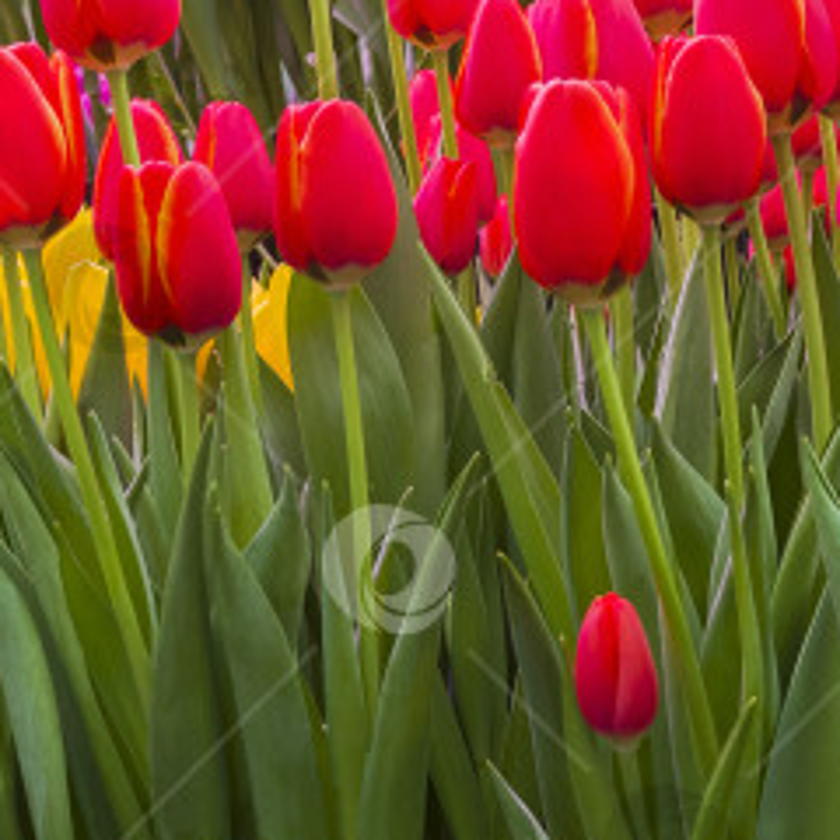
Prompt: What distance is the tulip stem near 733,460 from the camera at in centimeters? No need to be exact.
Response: ~107 cm

